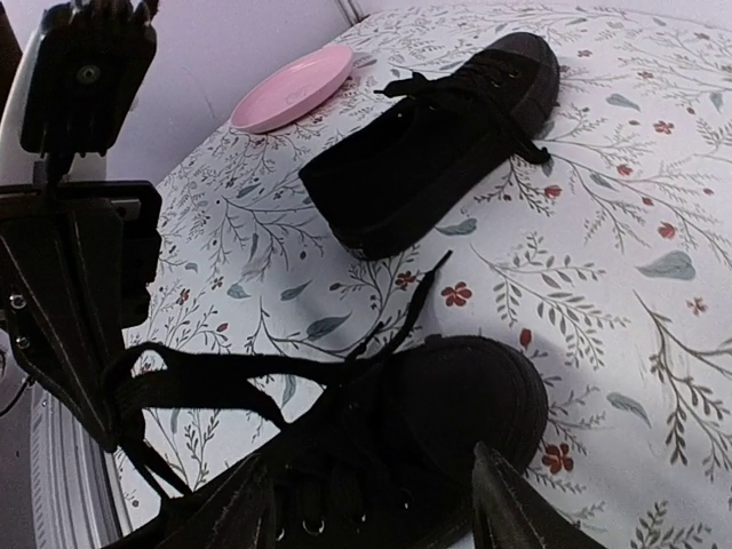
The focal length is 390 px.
1. How far does the TCP still need to travel forward to reach the level of the black canvas shoe at (x=370, y=471) in centimetres? Digits only.
2.4
2. To point the jaws dead-on at the floral cloth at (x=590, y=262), how much should they move horizontally and vertically in the tool frame in centimetres? Digits only. Positive means right and up.
(+11.9, +1.3)
3. Advance the TCP 20 cm along its approach direction: would it remain short of the floral cloth? (Y/N)
N
